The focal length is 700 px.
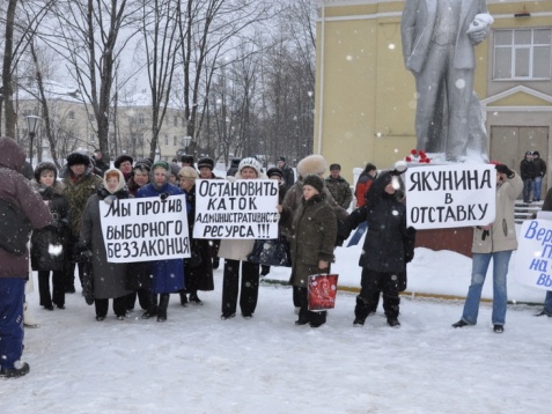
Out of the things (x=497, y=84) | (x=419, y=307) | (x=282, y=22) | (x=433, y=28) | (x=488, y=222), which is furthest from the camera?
(x=282, y=22)

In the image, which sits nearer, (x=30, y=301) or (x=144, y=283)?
(x=144, y=283)

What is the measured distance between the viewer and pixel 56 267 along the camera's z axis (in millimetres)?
8594

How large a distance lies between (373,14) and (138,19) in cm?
864

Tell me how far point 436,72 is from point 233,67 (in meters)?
39.1

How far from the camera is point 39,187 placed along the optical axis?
898 centimetres

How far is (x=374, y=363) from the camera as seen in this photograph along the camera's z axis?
631cm

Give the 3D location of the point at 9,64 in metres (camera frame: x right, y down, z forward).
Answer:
(-6.99, -3.76, 18.59)

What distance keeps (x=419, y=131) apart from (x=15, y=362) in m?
7.50

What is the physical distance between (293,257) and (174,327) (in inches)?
59.4

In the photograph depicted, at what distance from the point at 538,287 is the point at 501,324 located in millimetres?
801

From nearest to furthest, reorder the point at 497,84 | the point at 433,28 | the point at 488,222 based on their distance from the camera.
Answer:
1. the point at 488,222
2. the point at 433,28
3. the point at 497,84

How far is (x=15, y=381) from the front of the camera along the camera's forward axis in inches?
229

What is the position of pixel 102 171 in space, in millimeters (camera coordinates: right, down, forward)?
(-3945, -804, 16079)

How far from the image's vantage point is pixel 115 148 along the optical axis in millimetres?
46770

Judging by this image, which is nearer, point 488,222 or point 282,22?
point 488,222

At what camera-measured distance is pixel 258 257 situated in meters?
8.09

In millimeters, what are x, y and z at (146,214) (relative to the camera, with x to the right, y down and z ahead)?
(-1446, 83, 7891)

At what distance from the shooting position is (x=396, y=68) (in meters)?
25.5

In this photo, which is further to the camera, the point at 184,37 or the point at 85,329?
the point at 184,37

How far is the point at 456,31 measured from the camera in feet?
35.1

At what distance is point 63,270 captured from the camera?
8853mm

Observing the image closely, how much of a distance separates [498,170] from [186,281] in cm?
398
